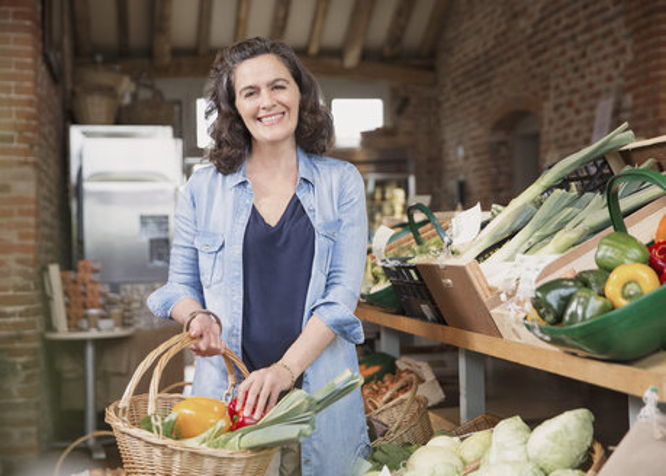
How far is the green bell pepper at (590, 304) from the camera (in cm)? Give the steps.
Edges: (561, 324), (612, 304)
Physical span ≈ 9.4 cm
Apparent span = √((612 - 561)² + (324 - 304)²) = 55 px
Focal length ≈ 790 px
Distance = focal length × physical span / apparent span = 790 × 9.4 / 55 = 135.0 cm
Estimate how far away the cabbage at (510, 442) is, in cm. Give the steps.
Edges: (511, 416), (511, 461)
Physical span ≈ 10.0 cm
Apparent span = 461 - 416 = 45 px
Distance = focal length × physical span / apparent span = 790 × 10.0 / 45 = 175.6 cm
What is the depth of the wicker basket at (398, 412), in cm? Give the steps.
Edges: (413, 379), (413, 444)
Physical span ≈ 19.3 cm
Apparent span = 444 - 379 = 65 px
Distance = focal length × physical span / apparent span = 790 × 19.3 / 65 = 234.6 cm
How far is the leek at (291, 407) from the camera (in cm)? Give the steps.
Edges: (200, 444), (359, 373)
Physical span ≈ 31.2 cm
Apparent span = √((359 - 200)² + (444 - 373)²) = 174 px
Distance = focal length × physical span / apparent span = 790 × 31.2 / 174 = 141.7 cm
